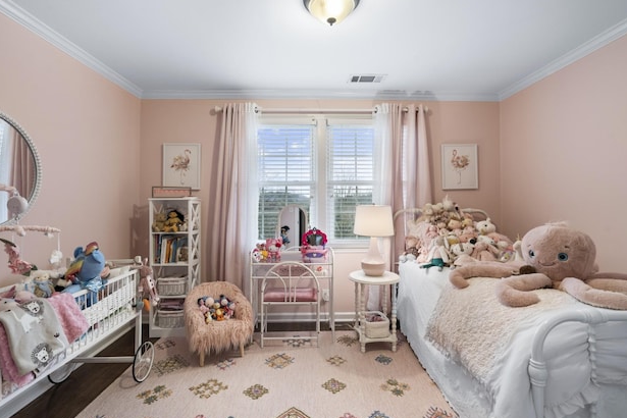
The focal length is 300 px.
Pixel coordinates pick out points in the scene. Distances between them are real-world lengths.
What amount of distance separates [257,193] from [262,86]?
110cm

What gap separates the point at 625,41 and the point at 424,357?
8.59 ft

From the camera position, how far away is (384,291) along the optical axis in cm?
298

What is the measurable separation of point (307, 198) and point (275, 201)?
0.35 metres

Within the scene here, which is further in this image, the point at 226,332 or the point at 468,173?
the point at 468,173

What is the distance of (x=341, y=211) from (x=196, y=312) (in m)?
1.74

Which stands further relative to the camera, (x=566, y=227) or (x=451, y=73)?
(x=451, y=73)

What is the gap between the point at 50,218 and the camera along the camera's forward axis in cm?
215

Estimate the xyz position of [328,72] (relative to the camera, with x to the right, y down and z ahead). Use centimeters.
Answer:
(14, -126, 275)

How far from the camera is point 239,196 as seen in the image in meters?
3.10

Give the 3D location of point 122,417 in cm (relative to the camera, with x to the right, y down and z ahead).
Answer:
(-113, 124, 178)

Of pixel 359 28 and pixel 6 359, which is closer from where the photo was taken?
pixel 6 359

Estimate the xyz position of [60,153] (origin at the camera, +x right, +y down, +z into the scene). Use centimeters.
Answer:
(-188, -41, 223)

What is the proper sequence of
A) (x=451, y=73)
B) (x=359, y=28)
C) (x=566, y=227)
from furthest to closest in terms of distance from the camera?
1. (x=451, y=73)
2. (x=359, y=28)
3. (x=566, y=227)

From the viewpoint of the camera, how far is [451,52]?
2.38 metres

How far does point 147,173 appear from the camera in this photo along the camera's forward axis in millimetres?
3227

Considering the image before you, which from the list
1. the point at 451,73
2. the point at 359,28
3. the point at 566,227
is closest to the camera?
the point at 566,227

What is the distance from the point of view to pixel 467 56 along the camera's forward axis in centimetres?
245

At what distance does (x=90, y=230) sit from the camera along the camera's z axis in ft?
8.31

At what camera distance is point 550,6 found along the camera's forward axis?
5.96 feet

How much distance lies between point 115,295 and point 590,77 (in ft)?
12.3

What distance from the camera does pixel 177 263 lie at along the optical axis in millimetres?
2875

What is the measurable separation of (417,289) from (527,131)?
1.93 meters
